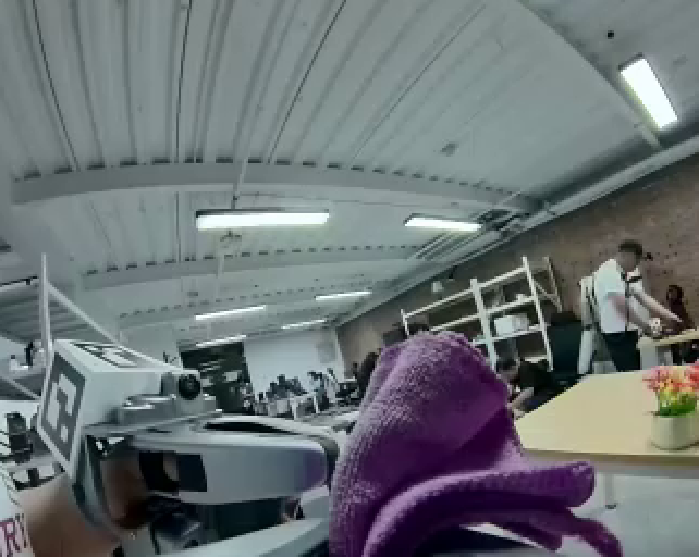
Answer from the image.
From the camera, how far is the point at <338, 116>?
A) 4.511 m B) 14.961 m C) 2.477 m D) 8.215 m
C

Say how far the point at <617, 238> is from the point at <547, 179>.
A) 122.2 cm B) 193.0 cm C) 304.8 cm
A

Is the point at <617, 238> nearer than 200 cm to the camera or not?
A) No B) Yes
A

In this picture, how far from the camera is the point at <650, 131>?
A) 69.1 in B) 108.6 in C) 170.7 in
B

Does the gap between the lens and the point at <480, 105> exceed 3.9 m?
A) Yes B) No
B

